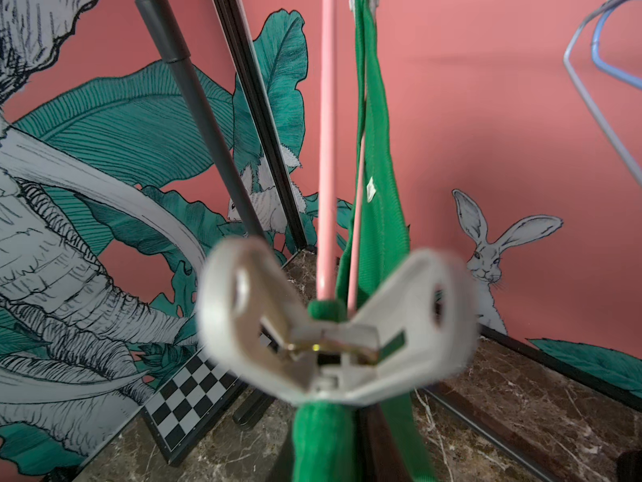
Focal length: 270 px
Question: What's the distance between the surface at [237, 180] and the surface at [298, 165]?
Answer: Around 14.9 inches, point to point.

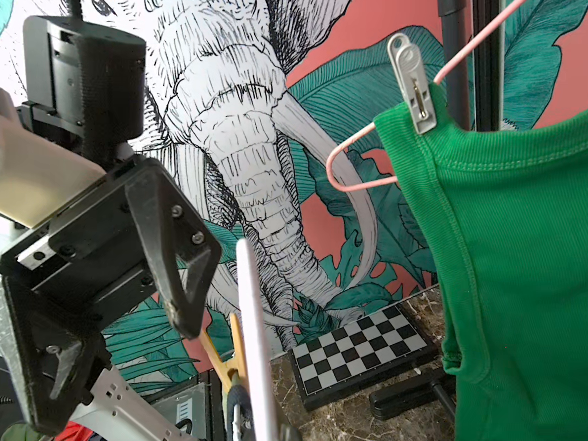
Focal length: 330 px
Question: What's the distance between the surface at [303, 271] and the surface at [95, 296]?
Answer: Around 23.8 inches, point to point.

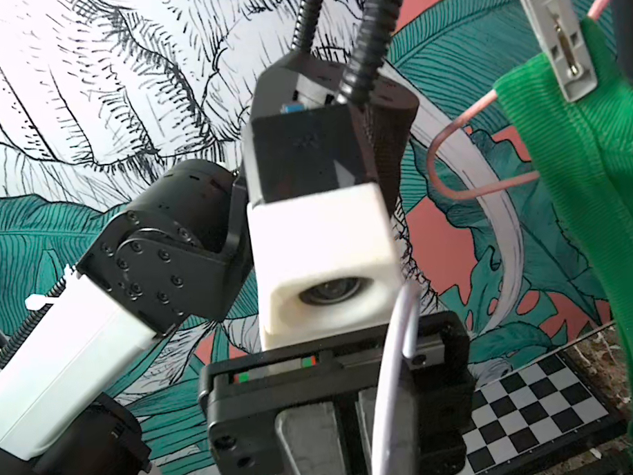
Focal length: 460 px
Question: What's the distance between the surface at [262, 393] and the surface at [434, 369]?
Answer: Around 2.5 inches, point to point.

